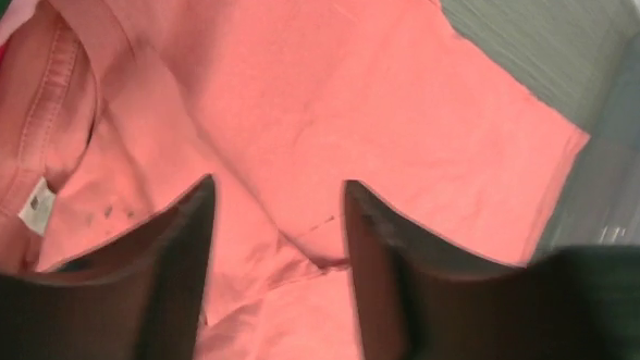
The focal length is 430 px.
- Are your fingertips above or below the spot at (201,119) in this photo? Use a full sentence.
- The fingertips appear below the spot at (201,119) in the photo.
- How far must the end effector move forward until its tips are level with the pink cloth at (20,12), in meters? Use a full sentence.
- The approach depth from the fingertips to the pink cloth at (20,12) is about 0.056m.
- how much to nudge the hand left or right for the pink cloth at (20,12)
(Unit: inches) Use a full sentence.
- Centering the tool tip on the pink cloth at (20,12) calls for a sideways translation of 3.9in to the left.
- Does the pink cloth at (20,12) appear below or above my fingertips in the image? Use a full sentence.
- The pink cloth at (20,12) appears above the fingertips in the image.
